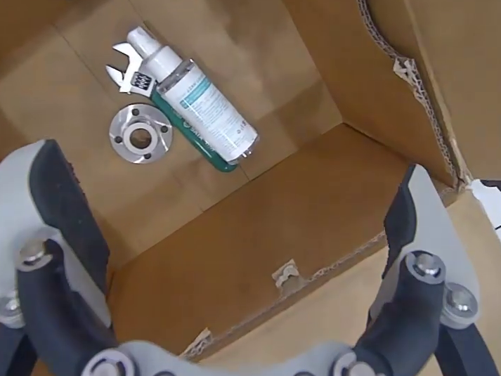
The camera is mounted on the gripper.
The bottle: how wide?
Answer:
0.036 m
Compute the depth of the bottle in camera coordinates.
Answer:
0.264 m
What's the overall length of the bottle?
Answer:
0.138 m
